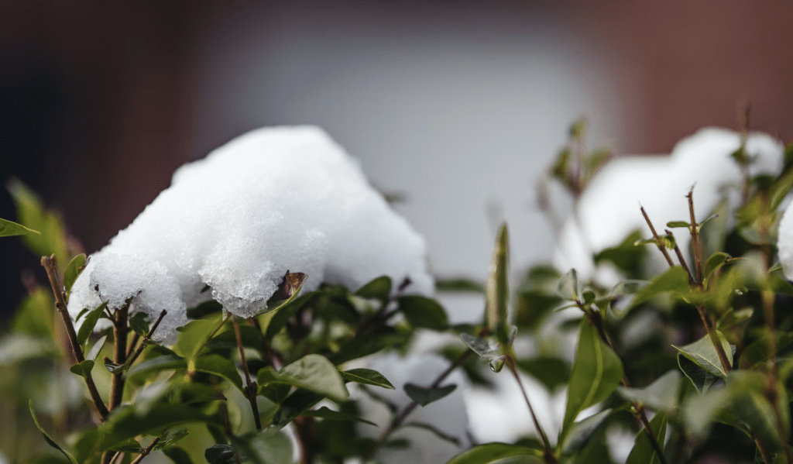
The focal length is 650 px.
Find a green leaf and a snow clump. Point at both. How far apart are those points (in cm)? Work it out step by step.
Green leaf: pixel (499, 289), depth ≈ 30.2 cm
Snow clump: pixel (253, 231), depth ≈ 27.5 cm
Gap in the image plane ≈ 11.2 cm
Depth gap = 30.2 - 27.5 = 2.7 cm
Straight-line distance = √(gap in the image plane² + depth gap²) = √(11.2² + 2.7²) = 11.5 cm
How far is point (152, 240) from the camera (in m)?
0.287
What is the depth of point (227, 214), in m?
0.281
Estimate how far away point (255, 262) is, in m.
0.269
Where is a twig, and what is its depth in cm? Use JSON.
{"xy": [71, 332], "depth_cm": 24.9}
